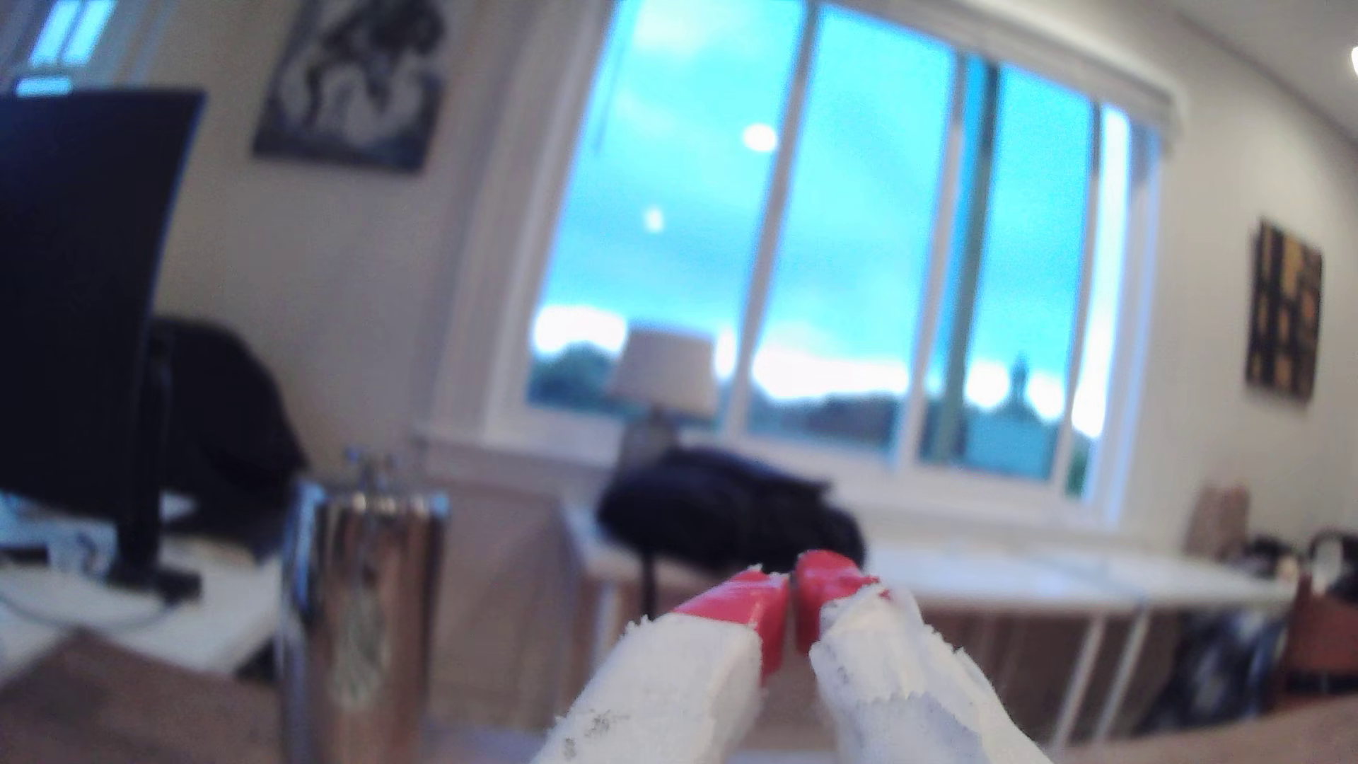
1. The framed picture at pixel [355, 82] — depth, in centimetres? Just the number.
165.9
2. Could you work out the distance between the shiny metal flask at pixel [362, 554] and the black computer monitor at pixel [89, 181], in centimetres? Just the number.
52.0
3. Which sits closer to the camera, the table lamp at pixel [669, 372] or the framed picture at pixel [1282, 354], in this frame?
table lamp
